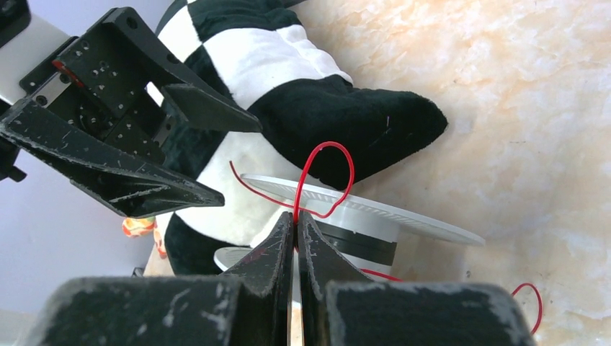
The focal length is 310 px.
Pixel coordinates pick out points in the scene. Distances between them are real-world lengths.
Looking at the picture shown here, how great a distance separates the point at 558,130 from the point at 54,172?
2.908 ft

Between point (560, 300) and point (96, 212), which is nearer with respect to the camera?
point (560, 300)

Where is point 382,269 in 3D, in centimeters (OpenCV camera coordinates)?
(5.6, 6.9, 22.7)

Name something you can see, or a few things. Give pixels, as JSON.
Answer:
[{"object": "cable", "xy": [324, 148]}, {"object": "spool", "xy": [375, 216]}]

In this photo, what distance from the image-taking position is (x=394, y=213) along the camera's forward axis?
0.553 feet

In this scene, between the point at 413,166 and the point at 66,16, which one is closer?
the point at 413,166

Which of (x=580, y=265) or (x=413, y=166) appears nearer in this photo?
(x=580, y=265)

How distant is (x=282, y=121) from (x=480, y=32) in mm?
244

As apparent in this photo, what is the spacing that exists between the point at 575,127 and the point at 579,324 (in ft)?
0.504

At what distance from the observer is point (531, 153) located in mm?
274

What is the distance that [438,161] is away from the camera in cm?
33.3

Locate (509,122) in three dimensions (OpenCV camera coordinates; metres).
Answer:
(0.194, -0.050, 0.294)

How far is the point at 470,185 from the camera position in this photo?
303 millimetres

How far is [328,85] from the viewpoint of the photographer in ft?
1.063

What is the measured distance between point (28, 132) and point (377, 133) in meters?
0.249

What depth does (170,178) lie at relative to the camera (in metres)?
0.198

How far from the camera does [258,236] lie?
0.385 metres

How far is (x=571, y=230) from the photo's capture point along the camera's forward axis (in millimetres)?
239
